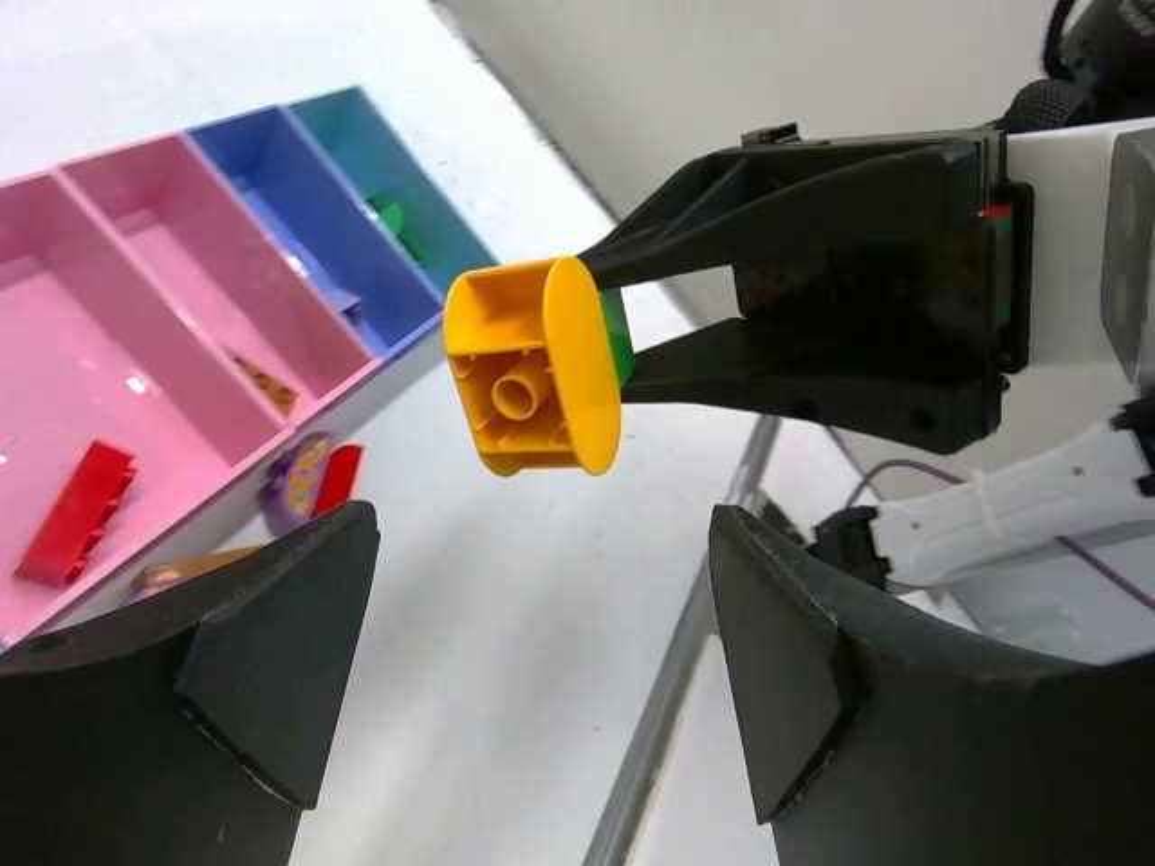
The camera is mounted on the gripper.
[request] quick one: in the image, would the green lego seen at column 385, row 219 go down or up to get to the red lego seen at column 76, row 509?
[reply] Down.
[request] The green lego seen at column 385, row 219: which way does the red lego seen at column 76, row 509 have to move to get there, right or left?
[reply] Right.
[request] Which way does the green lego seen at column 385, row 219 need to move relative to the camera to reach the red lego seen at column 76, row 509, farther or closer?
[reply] Closer.
